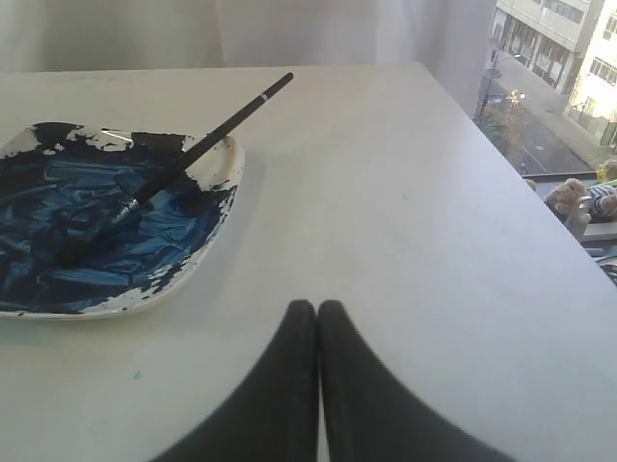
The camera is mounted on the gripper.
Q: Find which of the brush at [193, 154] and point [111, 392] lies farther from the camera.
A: the brush at [193, 154]
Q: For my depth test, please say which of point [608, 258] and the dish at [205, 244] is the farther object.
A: point [608, 258]
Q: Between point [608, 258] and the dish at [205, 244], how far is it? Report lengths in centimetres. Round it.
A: ~133 cm
